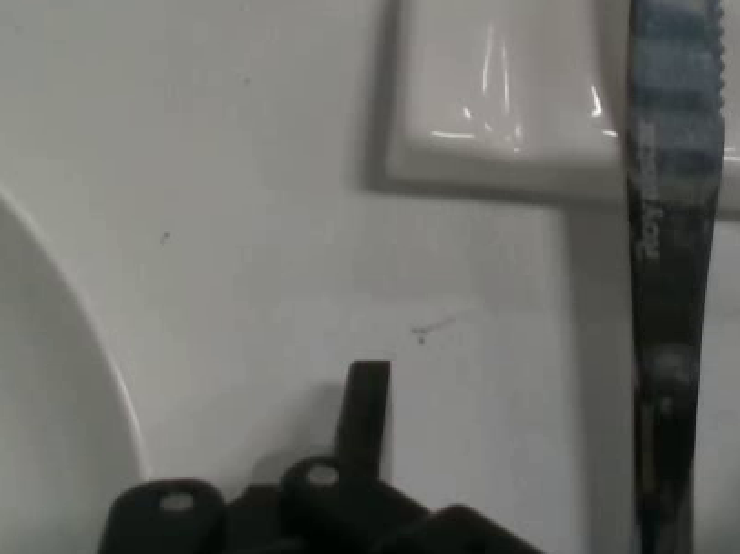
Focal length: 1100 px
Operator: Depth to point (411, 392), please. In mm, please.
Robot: Estimated at 203 mm.
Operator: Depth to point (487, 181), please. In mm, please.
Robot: Estimated at 203 mm.
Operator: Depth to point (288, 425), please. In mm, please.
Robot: Estimated at 201 mm.
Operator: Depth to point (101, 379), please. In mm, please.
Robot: Estimated at 182 mm.
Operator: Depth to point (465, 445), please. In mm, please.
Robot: Estimated at 202 mm.
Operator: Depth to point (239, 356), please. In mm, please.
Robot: Estimated at 202 mm.
